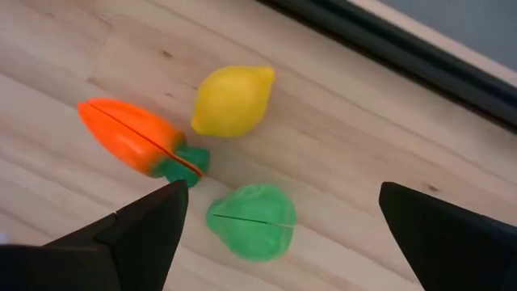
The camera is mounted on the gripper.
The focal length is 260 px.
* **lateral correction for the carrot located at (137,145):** left
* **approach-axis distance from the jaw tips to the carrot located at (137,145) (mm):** 56
